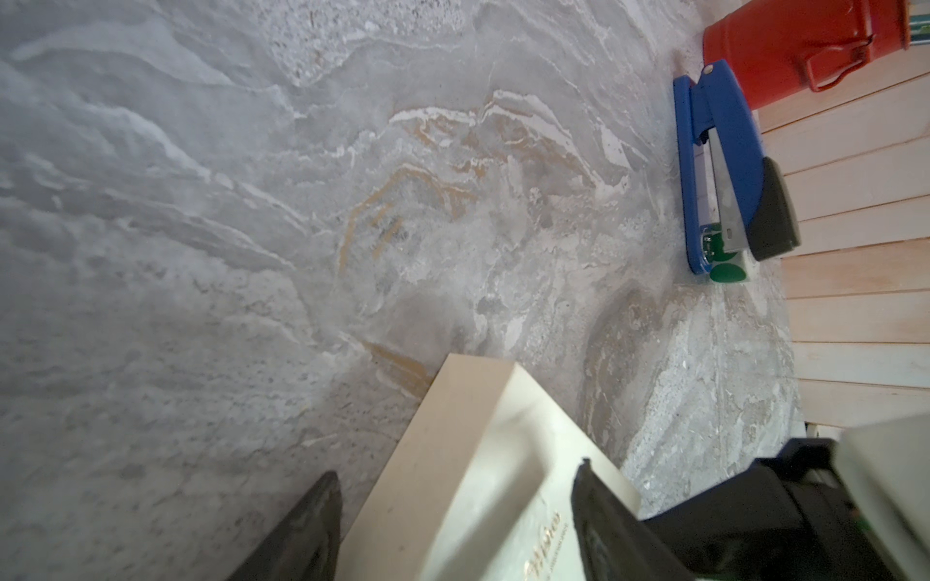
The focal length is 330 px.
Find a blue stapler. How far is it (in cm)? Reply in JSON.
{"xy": [757, 222], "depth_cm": 23.6}
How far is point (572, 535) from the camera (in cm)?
10.1
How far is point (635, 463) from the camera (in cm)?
20.0
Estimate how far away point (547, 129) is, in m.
0.169
